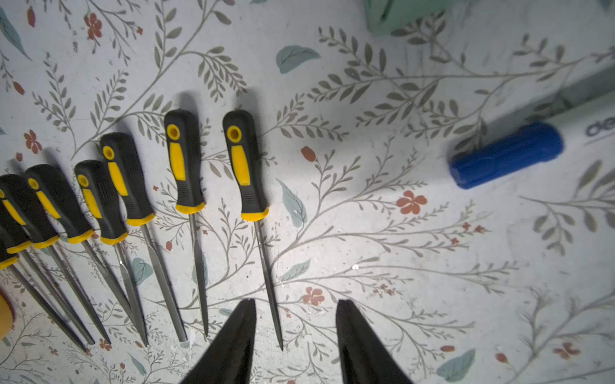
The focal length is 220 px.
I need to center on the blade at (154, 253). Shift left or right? Left.
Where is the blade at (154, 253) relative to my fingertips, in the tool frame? Left by 0.116 m; down by 0.033 m; forward by 0.068 m.
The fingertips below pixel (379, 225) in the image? Yes.
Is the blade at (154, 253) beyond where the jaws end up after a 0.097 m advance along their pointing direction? No.
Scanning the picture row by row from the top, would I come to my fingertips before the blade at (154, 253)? No.
